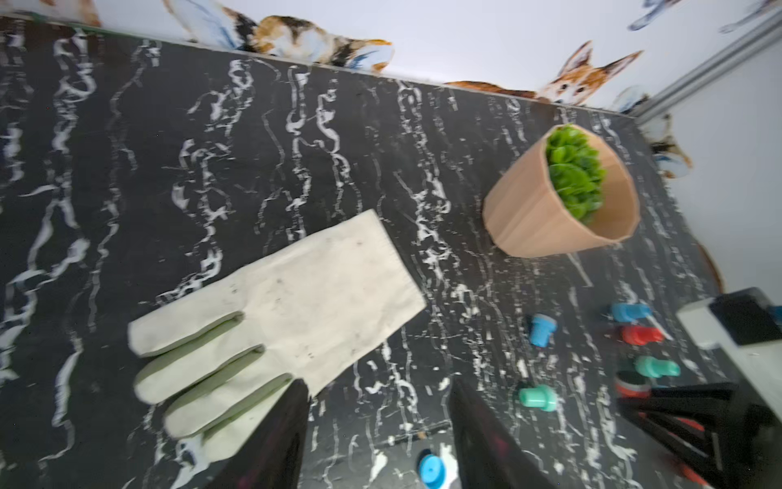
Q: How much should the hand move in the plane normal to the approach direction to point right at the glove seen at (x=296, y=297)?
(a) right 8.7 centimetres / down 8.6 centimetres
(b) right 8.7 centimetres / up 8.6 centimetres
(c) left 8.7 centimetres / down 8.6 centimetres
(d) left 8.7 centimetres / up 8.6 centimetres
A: c
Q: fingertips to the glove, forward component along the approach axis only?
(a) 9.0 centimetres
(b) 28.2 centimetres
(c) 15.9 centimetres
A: c
